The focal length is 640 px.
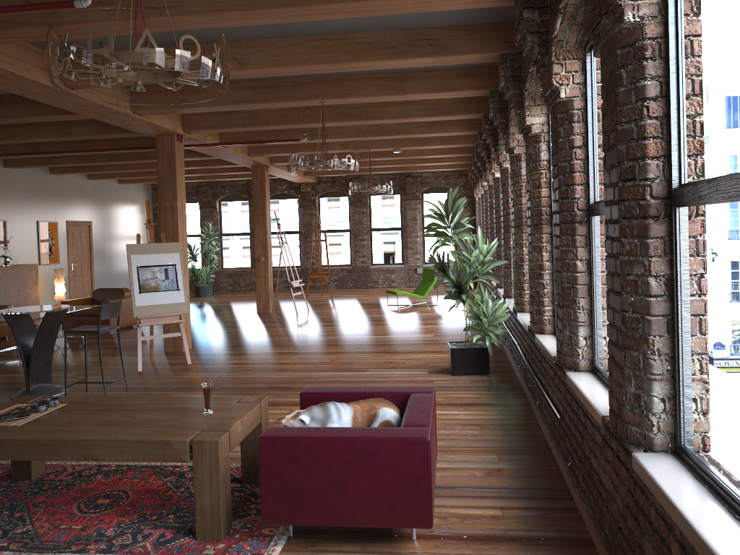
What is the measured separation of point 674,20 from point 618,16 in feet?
0.73

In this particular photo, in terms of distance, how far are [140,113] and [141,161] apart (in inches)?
194

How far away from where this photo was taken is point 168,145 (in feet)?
29.6

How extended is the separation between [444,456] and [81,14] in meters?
3.54

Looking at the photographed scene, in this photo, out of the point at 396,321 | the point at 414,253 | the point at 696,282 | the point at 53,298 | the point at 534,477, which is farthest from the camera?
the point at 414,253

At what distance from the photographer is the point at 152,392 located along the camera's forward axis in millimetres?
6762

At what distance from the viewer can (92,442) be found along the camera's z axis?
11.2 ft

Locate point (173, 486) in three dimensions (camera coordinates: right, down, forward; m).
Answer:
(-1.25, 1.53, 4.09)

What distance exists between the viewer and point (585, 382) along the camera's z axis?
12.2 ft

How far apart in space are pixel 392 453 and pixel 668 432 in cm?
125

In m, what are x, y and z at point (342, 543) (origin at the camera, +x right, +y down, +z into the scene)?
(-0.14, 1.53, 3.31)

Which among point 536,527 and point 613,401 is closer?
point 613,401

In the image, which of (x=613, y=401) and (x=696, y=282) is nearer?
(x=696, y=282)

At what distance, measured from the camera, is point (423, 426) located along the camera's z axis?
330 cm

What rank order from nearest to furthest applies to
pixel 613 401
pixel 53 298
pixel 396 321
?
pixel 613 401 < pixel 396 321 < pixel 53 298

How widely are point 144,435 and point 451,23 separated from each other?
4.09m

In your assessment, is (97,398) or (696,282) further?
(97,398)

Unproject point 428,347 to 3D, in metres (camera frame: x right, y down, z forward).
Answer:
(0.80, 1.37, 8.80)

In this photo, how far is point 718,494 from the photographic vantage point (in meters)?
2.12

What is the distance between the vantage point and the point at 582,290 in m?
3.98

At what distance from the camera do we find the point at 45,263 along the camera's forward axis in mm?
13707

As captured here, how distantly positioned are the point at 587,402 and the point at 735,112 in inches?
72.7

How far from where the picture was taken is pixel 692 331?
7.70 feet
